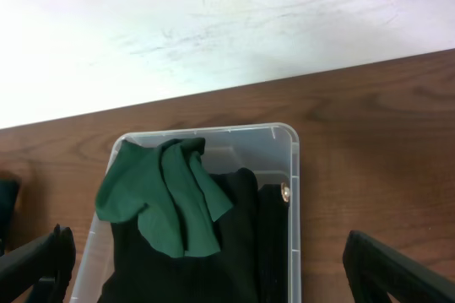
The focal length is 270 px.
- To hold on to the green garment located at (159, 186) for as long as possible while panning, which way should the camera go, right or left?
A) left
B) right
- A)
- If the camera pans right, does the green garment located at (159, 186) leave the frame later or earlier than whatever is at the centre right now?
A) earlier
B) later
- A)
